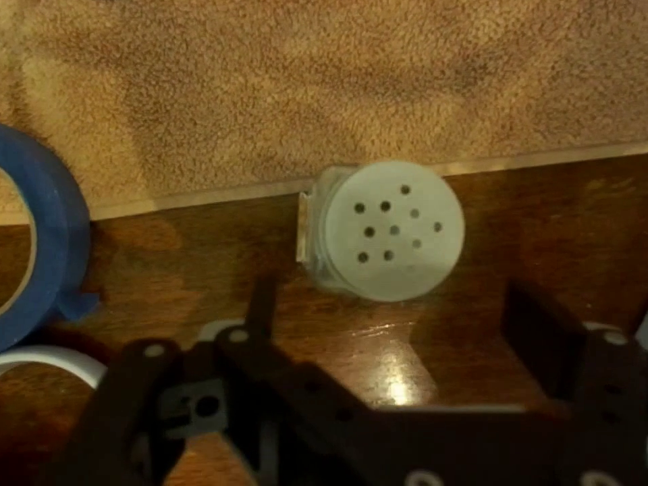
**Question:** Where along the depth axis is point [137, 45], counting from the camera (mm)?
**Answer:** 226 mm.

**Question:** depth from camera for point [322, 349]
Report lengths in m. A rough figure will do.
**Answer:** 0.24 m.

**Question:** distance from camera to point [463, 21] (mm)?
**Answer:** 240 mm.

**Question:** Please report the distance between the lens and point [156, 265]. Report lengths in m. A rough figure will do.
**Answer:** 0.23 m.

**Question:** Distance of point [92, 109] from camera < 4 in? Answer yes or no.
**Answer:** No.

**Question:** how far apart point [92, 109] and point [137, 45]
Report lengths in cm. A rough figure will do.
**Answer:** 4 cm.

